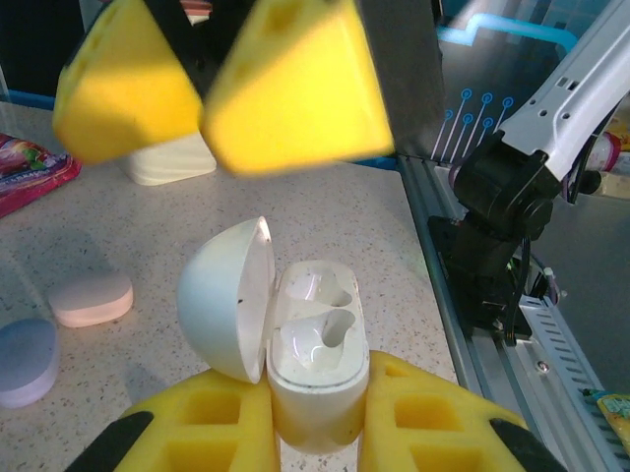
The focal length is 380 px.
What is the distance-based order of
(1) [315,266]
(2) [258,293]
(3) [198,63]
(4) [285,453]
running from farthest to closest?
(4) [285,453]
(3) [198,63]
(1) [315,266]
(2) [258,293]

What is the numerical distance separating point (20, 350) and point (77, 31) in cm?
57.8

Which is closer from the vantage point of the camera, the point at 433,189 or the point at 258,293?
the point at 258,293

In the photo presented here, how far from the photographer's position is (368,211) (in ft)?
1.700

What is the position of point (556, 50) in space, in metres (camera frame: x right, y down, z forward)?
(0.378, -0.289, 0.592)

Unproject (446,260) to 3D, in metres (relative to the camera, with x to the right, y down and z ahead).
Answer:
(0.151, 0.028, 0.440)

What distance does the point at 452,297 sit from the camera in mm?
401

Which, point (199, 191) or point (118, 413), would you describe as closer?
point (118, 413)

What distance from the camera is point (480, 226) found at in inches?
15.57

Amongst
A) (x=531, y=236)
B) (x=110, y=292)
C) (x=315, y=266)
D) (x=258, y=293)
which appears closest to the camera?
(x=258, y=293)

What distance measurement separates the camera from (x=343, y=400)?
0.067 m

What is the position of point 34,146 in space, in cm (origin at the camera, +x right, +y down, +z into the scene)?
(-32.8, -10.5, 44.4)

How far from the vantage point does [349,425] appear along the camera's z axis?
0.235 ft

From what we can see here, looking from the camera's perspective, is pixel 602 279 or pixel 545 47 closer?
pixel 602 279

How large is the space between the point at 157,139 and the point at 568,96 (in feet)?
1.099

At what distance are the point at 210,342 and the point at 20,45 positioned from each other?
0.810 metres

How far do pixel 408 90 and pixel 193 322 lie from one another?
0.067 m

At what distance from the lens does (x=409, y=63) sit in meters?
0.086

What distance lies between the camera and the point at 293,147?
0.263 feet

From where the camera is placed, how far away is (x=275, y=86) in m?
0.072

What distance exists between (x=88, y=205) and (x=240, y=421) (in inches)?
17.58

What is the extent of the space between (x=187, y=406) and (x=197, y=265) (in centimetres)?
2.5

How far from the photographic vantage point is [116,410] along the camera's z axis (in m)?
0.255
